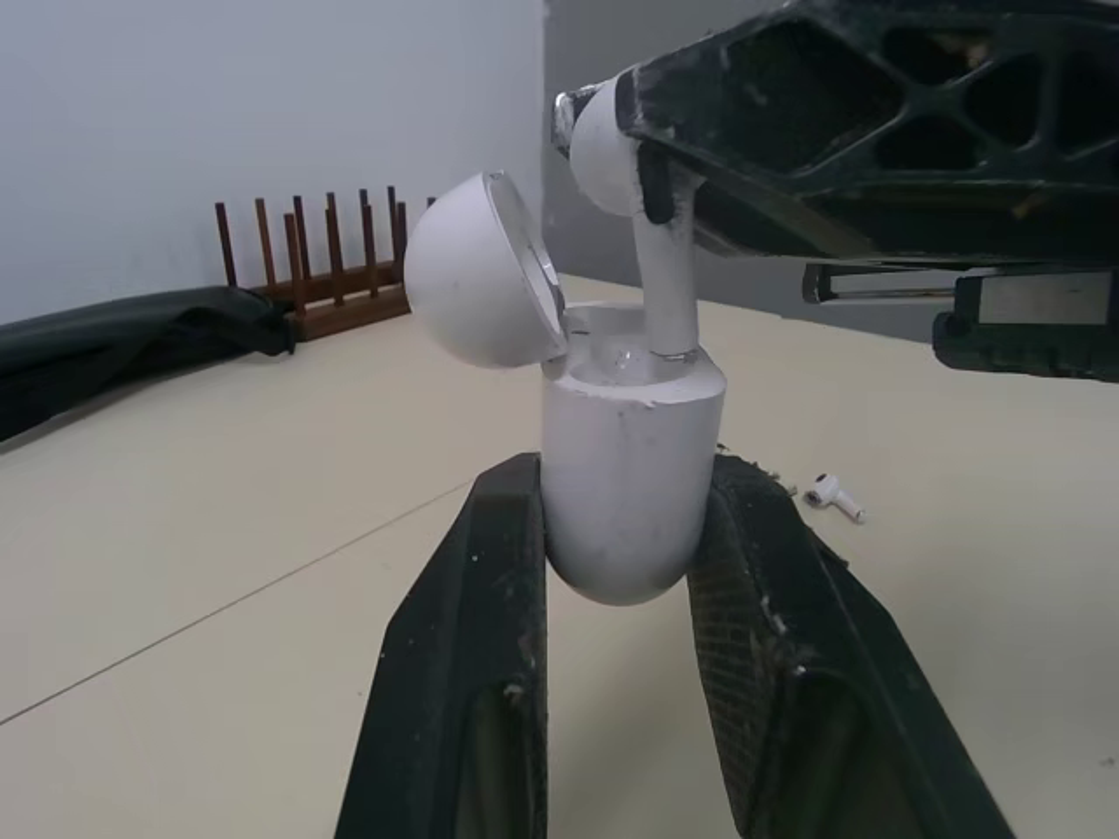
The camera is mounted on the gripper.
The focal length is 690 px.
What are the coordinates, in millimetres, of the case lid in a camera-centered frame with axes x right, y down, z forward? (-8, -15, 69)
